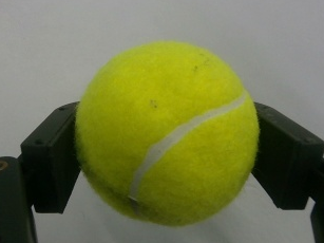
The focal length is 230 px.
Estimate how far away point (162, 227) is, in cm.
14.5
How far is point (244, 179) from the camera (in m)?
0.074
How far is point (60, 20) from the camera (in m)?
0.190
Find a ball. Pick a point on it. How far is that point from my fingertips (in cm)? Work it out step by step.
Where the fingertips would meet: at (163, 134), depth: about 11.2 cm
Ball: at (167, 133), depth: about 6.4 cm
Forward = object depth - fingertip depth = 6.4 - 11.2 = -4.8 cm
Right of the fingertips: about -0.3 cm
Down from the fingertips: about -0.3 cm
Total distance = sqrt(forward^2 + right^2 + down^2) = sqrt((-4.8)^2 + (-0.3)^2 + (-0.3)^2) = 4.8 cm
